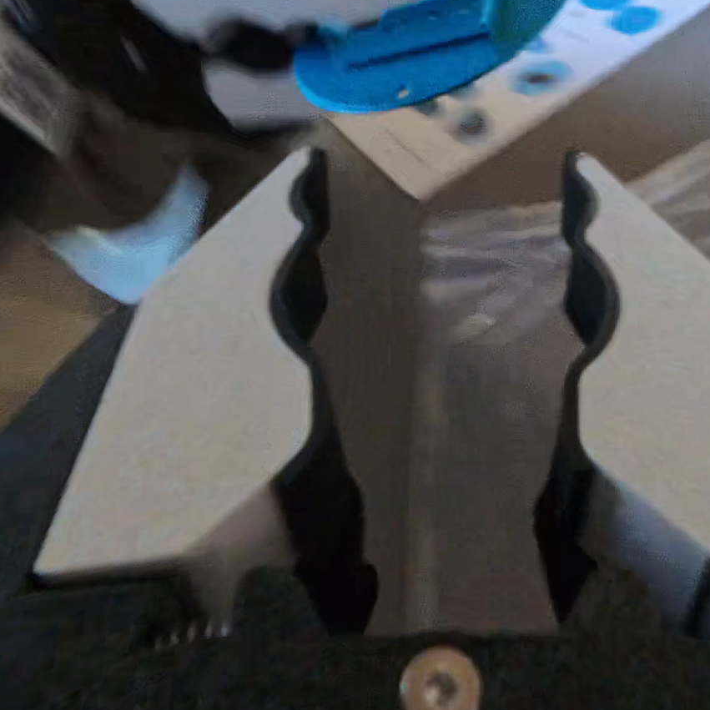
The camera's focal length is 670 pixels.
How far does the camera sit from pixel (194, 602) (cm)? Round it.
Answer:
About 7 centimetres
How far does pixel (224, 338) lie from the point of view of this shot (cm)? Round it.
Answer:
About 9 centimetres
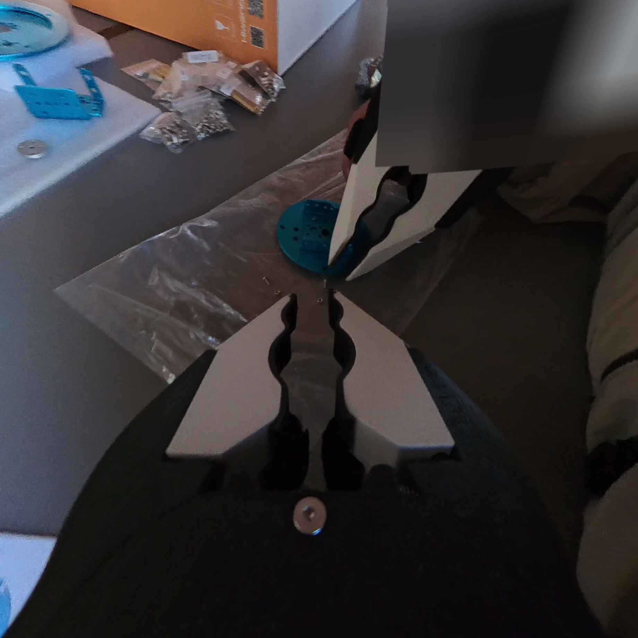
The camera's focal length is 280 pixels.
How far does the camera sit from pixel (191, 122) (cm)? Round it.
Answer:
About 27 centimetres
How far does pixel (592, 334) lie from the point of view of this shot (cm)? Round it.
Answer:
About 22 centimetres
